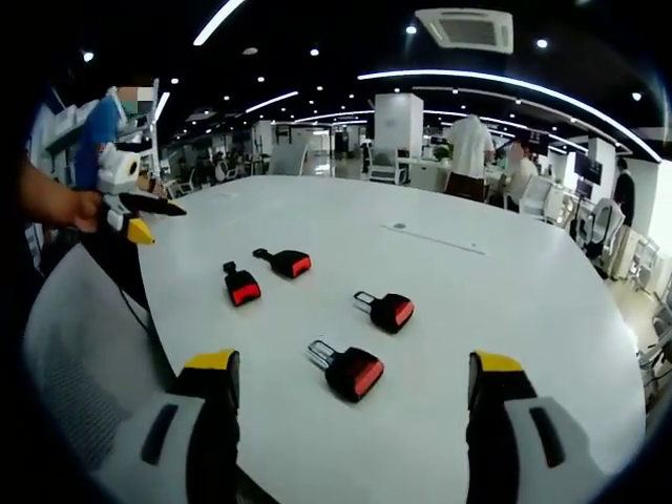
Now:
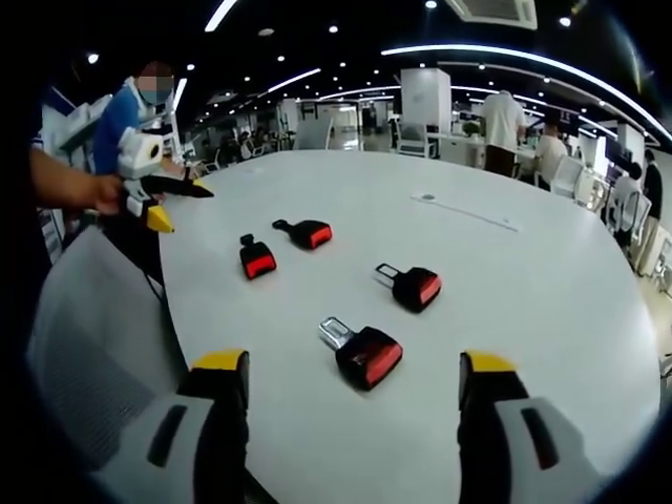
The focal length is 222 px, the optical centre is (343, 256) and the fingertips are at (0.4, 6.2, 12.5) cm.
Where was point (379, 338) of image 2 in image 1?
[363, 356]
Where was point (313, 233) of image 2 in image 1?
[294, 263]
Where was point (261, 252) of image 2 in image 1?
[246, 280]
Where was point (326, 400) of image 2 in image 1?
[318, 413]
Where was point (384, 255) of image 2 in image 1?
[360, 283]
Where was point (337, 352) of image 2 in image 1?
[326, 371]
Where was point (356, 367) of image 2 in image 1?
[346, 381]
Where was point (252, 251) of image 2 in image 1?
[237, 279]
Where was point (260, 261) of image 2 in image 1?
[246, 289]
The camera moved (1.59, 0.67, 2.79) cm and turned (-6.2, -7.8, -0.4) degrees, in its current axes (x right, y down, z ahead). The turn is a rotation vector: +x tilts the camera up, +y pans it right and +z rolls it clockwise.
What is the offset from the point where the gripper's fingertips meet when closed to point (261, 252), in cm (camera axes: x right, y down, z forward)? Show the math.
Match in image 1: (246, 280)
Lens distortion: too large to triangulate
Estimated depth ≈ 32.3 cm
Right of the camera ≈ -12.5 cm
Down from the camera ≈ -0.6 cm
Offset = (right, down, depth) - fingertips = (-12.5, -0.6, 32.3) - (0.4, 6.2, 12.5) = (-12.9, -6.8, 19.8) cm
If I closed now, would that point be between the fingertips? no
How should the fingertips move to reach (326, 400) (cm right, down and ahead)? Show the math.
Match in image 1: (318, 413)
Lens distortion: too large to triangulate
Estimated depth ≈ 16.8 cm
Right of the camera ≈ -1.6 cm
Down from the camera ≈ 12.9 cm
Offset = (right, down, depth) - fingertips = (-1.6, 12.9, 16.8) - (0.4, 6.2, 12.5) = (-2.0, 6.7, 4.3) cm
If I closed now, would that point be between the fingertips? no
